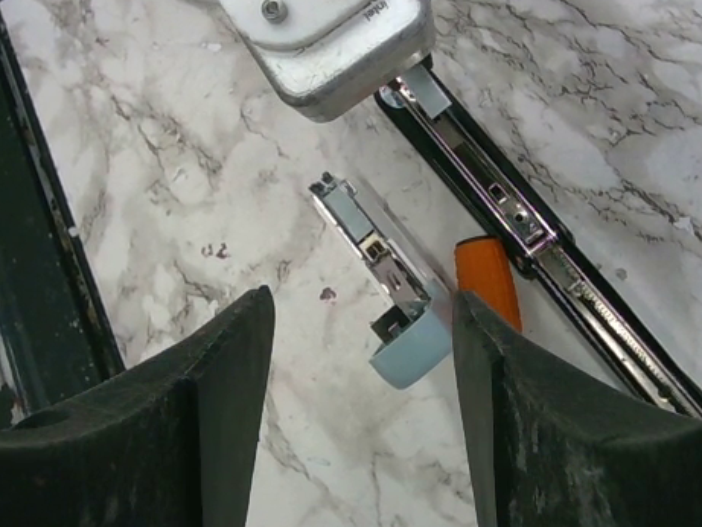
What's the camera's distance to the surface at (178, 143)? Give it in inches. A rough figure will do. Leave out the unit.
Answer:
16
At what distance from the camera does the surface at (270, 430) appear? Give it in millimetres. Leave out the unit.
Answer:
338
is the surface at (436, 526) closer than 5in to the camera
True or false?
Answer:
False
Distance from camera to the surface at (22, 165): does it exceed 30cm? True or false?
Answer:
True
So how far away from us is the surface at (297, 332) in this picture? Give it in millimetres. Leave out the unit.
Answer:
344
